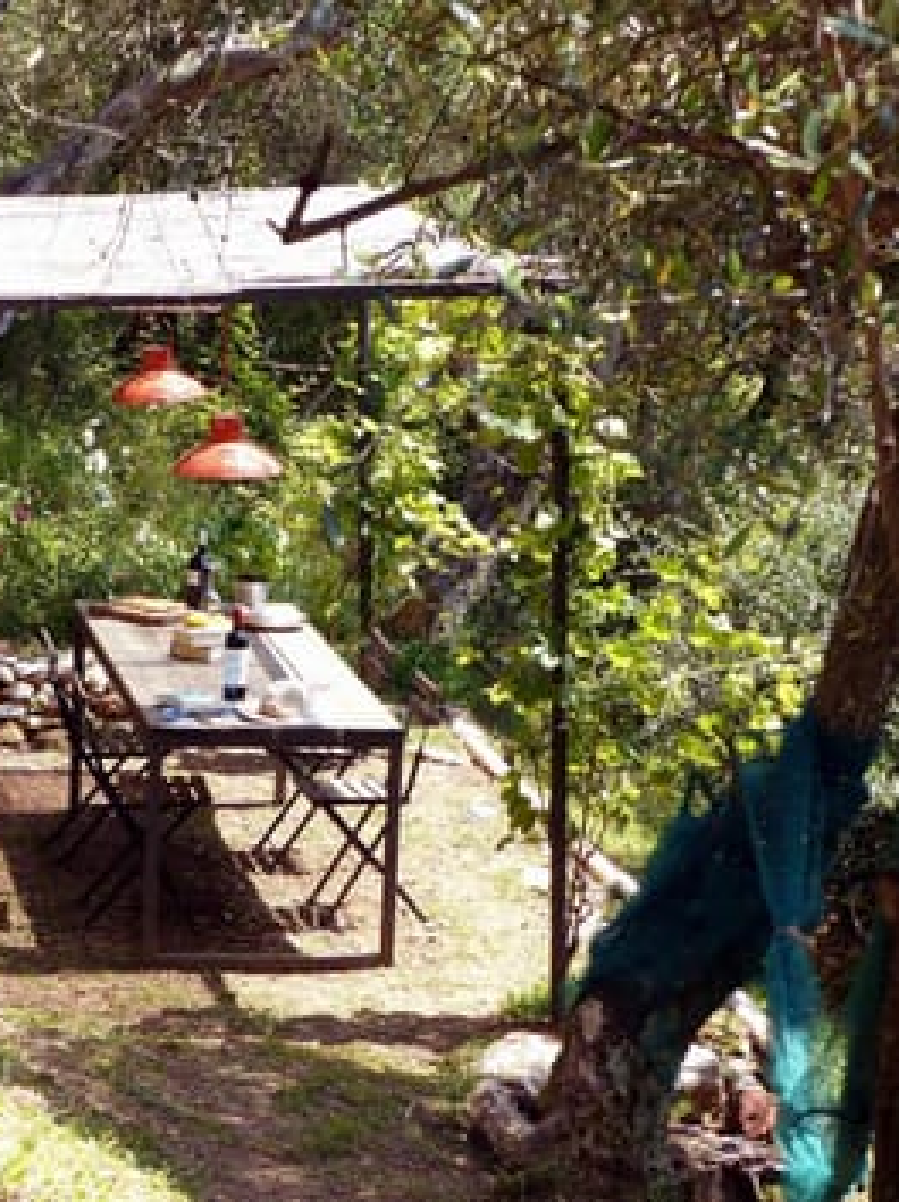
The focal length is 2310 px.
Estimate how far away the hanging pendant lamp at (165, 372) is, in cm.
948.4
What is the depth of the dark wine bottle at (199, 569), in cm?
1064.1
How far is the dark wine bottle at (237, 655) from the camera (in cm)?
881.2
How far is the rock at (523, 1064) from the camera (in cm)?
741.8
